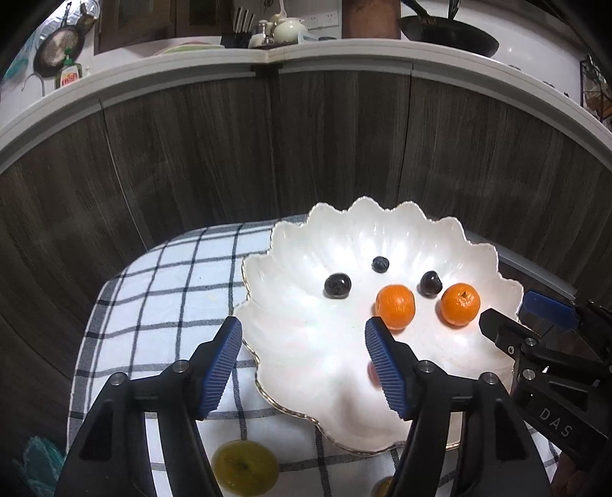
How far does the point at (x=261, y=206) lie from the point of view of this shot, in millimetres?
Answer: 715 millimetres
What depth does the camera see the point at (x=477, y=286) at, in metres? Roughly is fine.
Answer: 0.22 metres
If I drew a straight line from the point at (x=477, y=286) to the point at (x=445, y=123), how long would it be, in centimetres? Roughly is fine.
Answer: 34 centimetres
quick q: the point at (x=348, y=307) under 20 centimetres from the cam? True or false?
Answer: False
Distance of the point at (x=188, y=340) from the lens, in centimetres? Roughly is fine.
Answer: 22 centimetres
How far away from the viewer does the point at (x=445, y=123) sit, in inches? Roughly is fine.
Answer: 14 inches
